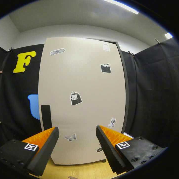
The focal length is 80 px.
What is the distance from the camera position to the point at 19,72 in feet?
2.039

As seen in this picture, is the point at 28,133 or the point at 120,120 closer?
the point at 120,120

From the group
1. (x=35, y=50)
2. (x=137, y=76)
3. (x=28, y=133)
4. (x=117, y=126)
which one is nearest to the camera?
(x=117, y=126)

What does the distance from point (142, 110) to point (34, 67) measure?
144.4 centimetres

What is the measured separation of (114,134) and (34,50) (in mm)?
1077

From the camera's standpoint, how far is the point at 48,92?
245 millimetres

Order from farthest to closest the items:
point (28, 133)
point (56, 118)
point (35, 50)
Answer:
point (35, 50) > point (28, 133) > point (56, 118)

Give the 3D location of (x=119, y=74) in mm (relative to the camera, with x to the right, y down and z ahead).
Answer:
(133, -75, 341)

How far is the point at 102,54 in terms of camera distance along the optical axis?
0.329 m

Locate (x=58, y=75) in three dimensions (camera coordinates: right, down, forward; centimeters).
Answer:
(-10.5, -5.6, 26.1)

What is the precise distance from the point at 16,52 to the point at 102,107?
1204 millimetres

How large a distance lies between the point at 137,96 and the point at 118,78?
901 millimetres

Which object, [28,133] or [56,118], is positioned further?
[28,133]

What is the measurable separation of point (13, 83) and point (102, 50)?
3.010ft

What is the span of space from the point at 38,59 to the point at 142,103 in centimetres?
140.6

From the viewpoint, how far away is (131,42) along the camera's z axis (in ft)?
3.998

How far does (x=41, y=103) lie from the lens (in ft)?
0.765

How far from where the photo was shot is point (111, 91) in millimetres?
318

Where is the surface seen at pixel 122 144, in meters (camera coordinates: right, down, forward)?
(0.043, 0.073, 0.070)

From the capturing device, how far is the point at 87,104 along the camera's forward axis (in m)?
0.283

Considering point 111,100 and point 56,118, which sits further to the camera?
point 111,100

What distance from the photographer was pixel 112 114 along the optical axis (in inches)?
12.25

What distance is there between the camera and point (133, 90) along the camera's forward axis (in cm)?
102.0
